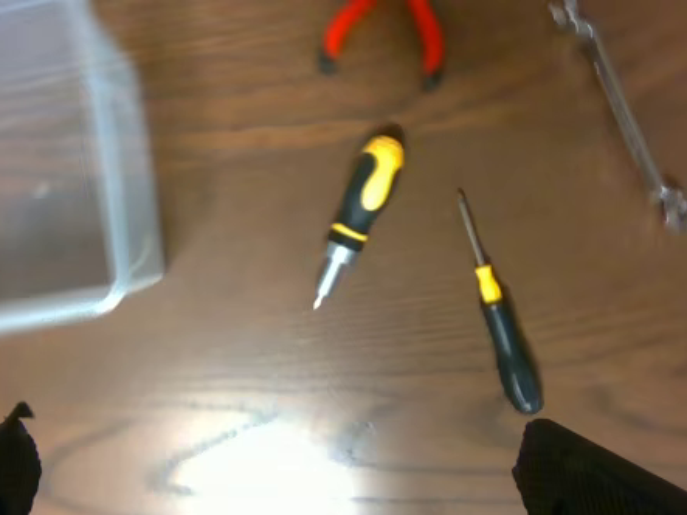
### What's the tool-frame vertical offset between the gripper's line and the red pliers, in inches? Answer in a sentence.
Moving 3.3 inches up aligns it.

### How far does the camera sit from the yellow-and-black screwdriver @ (x=382, y=155), in inches? Answer in a sentence.
The camera is 12.4 inches from the yellow-and-black screwdriver @ (x=382, y=155).

### Find the gripper-frame vertical offset from the pointing axis to the yellow-and-black screwdriver @ (x=382, y=155). Measure in inches. Tell me briefly.
Target offset 0.4 inches up.

### Give me the depth of the red pliers. Measure in inches. Answer in a sentence.
The red pliers sit about 13.0 inches away.

### need to line the fingers up with the red pliers, which way, left or right? Tell me briefly.
Right, as far as I can tell.

### Relative to my gripper, is the small metal wrench on the left or the right? Tell me briefly.
Going by the photo, right.

